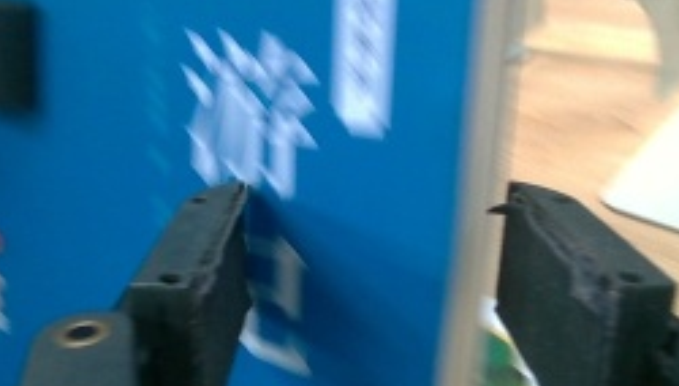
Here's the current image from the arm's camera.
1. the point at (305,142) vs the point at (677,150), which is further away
the point at (677,150)
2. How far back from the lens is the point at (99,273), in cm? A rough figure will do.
15 cm
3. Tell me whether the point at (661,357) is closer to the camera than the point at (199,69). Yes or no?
yes
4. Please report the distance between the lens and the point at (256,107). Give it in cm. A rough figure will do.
11 cm
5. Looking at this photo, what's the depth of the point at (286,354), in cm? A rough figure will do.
12 cm
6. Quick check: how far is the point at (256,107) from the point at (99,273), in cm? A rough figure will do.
7 cm
